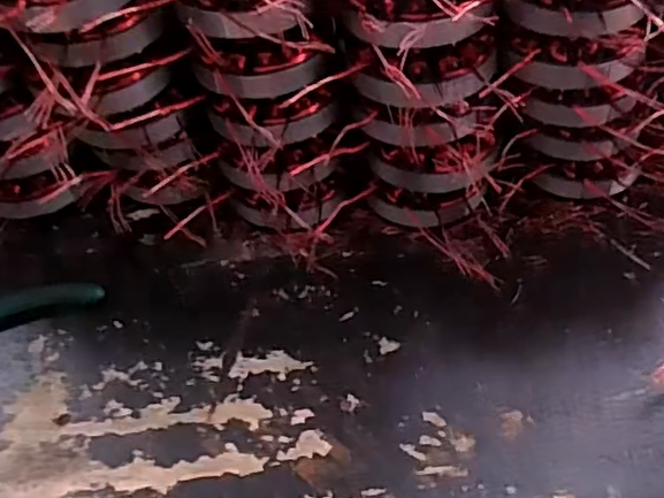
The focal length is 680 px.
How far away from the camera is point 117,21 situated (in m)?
0.356

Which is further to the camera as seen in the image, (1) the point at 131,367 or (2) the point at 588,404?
(1) the point at 131,367

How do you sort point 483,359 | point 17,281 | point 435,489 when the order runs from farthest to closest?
point 17,281 > point 483,359 > point 435,489

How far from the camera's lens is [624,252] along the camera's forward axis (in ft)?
1.392

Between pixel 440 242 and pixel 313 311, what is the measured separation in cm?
8.9

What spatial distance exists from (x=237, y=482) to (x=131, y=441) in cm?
6.4

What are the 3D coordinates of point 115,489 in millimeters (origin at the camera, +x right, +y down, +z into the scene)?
(-109, 122, 361)

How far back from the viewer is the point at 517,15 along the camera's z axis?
1.199ft

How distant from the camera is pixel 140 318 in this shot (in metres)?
0.427

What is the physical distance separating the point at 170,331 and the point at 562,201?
0.269 metres

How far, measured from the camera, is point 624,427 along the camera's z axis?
357 millimetres

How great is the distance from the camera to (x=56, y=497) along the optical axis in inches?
14.18

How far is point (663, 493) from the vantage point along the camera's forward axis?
1.094ft

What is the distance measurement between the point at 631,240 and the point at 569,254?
42mm

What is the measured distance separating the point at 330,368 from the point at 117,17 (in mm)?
222

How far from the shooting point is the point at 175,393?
0.394m

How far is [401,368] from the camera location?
39.0 centimetres

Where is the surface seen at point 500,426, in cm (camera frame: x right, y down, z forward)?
(9.0, 9.4, 36.4)

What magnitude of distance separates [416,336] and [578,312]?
3.91 inches

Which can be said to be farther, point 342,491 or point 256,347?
point 256,347

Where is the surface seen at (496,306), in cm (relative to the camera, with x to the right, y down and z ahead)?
(10.0, 3.5, 40.8)

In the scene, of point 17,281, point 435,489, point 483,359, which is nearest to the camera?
point 435,489
